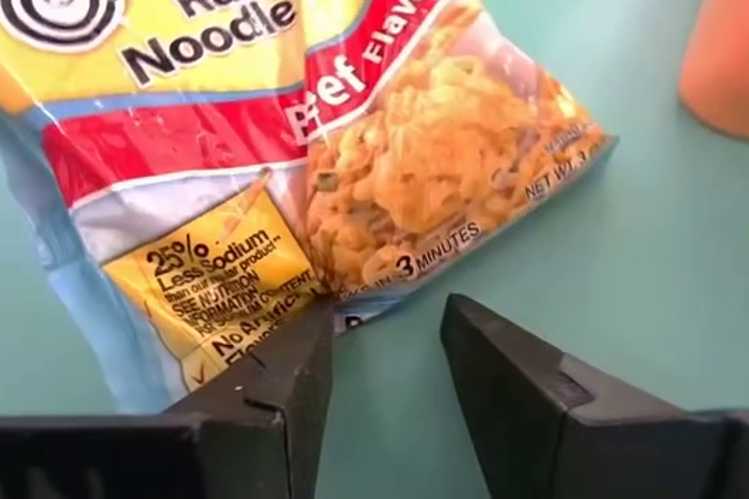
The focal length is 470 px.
For a student exercise: find the displacement, in the gripper frame, from the fingertips to the multicoloured Maruchan noodle packet at pixel (270, 144). Report lengths in inches. Answer in JSON. Count right and down and forward as positive.
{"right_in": -1.2, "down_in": -1.6, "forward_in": 0.2}
